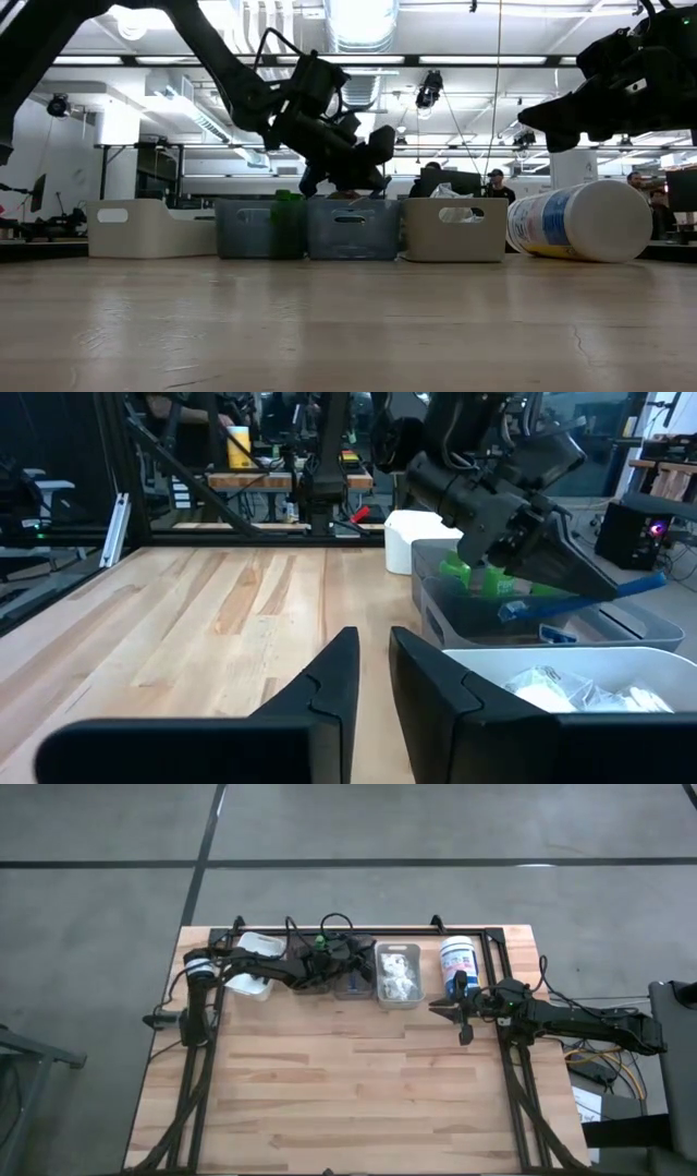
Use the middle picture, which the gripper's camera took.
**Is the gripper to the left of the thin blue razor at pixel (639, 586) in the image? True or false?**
true

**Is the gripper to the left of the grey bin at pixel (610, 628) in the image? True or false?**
true

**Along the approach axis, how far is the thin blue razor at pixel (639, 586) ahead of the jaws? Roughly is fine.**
~6 inches

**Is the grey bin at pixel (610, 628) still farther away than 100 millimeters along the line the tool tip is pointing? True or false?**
true

